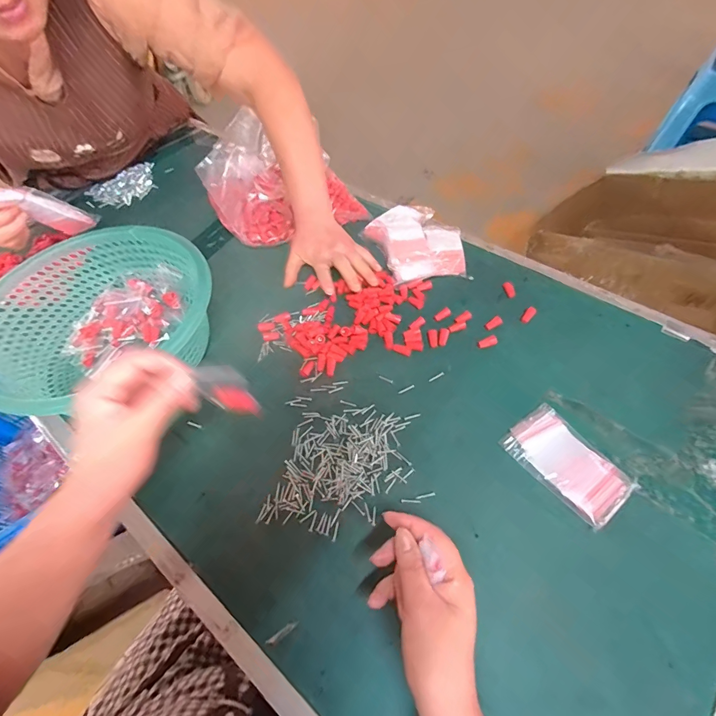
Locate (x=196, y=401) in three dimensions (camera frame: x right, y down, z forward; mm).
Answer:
(-126, 34, 302)

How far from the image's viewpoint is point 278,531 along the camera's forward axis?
396 mm

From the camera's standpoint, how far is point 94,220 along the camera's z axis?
0.611 meters

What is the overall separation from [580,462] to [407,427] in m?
0.181

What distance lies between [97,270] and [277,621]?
0.512 metres

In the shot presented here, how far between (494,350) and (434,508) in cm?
21.3

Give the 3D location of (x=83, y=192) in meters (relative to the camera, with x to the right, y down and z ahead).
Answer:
(-0.555, -0.334, 0.786)

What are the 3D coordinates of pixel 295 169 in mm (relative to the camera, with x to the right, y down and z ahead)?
(-96, -288, 596)

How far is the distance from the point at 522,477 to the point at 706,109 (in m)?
1.719

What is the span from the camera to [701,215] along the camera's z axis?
1050 mm

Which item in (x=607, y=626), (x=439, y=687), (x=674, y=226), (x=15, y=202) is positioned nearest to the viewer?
(x=439, y=687)

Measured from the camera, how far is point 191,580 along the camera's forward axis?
0.381 m

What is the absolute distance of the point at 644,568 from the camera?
0.350m

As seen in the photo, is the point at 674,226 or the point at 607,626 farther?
the point at 674,226

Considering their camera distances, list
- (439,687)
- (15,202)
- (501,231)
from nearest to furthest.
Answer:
1. (439,687)
2. (15,202)
3. (501,231)

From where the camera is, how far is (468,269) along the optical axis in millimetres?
584

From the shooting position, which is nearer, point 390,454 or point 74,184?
point 390,454

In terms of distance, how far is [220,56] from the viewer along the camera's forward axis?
1.819 ft

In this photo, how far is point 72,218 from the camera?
585 millimetres

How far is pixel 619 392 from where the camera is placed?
45.3cm

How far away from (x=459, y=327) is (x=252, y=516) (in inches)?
13.39

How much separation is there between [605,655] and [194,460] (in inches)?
16.90

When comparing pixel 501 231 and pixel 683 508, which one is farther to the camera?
pixel 501 231
